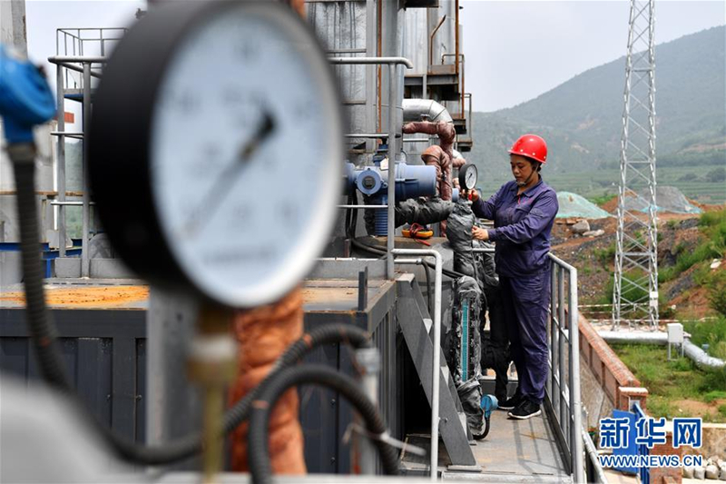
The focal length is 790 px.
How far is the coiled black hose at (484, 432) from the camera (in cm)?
588.7
